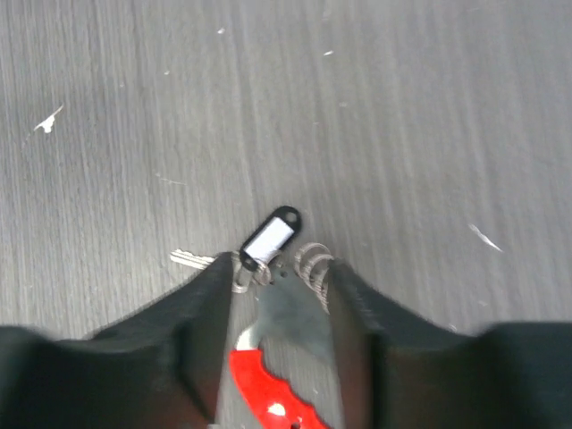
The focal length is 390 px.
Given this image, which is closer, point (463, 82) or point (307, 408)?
point (307, 408)

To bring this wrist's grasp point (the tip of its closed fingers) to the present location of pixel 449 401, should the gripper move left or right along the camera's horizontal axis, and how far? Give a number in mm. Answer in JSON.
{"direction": "right", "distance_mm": 22}

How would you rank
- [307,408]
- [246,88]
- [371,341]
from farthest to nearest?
[246,88] > [307,408] > [371,341]

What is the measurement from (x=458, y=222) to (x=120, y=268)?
0.218 m

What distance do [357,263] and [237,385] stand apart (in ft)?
0.346

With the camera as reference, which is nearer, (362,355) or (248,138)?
(362,355)

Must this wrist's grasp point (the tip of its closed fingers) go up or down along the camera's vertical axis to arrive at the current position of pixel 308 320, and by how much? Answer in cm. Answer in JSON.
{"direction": "down", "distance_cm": 4.6}

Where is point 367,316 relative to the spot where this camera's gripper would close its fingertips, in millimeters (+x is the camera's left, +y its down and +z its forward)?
(-21, 3, -61)

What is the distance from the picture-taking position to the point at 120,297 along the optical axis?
239mm

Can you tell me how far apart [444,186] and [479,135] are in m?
0.043

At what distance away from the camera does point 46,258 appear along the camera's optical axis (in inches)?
9.42

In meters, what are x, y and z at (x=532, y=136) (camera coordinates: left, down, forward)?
(-0.166, -0.053, 0.258)

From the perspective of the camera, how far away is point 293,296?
0.242 metres

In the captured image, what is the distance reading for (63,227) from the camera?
24.2 cm

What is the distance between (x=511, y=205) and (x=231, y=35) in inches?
8.53

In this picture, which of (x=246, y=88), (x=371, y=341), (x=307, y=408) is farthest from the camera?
(x=246, y=88)

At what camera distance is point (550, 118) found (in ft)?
0.852

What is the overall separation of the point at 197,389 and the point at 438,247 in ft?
0.666

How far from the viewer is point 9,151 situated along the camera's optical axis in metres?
0.245

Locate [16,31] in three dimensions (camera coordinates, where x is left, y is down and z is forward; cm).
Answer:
(17.7, -12.0, 25.3)

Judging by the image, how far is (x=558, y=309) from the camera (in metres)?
0.247

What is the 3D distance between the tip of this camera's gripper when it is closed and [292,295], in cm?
9.8

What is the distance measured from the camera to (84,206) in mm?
243

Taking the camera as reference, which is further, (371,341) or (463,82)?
(463,82)

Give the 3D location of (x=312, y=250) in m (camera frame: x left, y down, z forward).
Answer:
(-0.017, 0.023, 0.246)

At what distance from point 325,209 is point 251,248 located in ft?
0.175

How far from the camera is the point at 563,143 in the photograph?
258 mm
